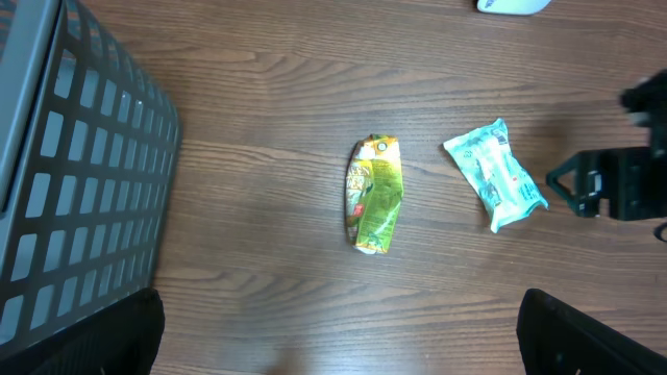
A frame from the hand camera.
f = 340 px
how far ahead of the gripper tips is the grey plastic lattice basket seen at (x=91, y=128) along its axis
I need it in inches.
Around 6.0in.
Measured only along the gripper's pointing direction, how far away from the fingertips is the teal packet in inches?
Around 12.4in.
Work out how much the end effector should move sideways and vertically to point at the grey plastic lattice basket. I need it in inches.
6.6in left, 0.3in up.
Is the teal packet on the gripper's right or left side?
Right.
